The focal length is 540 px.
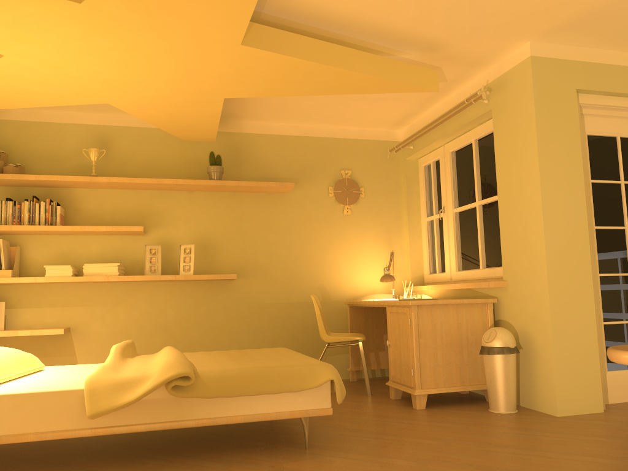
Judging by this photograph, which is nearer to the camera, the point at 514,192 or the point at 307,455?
the point at 307,455

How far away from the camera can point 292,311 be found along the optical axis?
4978 millimetres

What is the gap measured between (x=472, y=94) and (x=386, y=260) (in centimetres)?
179

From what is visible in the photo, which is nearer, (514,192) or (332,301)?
(514,192)

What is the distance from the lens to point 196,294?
477 centimetres

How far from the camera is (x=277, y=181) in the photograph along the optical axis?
508 centimetres

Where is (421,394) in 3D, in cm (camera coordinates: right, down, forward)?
(72, 106, 362)

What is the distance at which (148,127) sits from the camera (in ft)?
15.8

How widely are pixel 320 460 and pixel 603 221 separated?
2635mm

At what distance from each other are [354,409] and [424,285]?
6.33ft

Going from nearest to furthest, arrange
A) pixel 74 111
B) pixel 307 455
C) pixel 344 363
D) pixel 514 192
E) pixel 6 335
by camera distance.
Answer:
pixel 307 455, pixel 514 192, pixel 6 335, pixel 74 111, pixel 344 363

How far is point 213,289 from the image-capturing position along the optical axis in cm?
481

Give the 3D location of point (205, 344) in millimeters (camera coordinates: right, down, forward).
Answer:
(-948, 954, 4739)

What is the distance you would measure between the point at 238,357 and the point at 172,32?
184 centimetres

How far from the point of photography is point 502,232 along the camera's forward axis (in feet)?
12.6

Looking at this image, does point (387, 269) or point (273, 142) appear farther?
point (273, 142)

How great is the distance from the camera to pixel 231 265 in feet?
16.0

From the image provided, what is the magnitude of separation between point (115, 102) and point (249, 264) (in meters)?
1.83

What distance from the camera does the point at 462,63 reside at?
12.8ft

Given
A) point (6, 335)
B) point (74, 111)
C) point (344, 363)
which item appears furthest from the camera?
point (344, 363)

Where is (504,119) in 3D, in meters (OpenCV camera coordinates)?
(1.34, -0.82, 3.84)

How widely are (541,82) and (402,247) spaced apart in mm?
2193

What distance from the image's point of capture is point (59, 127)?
463 cm
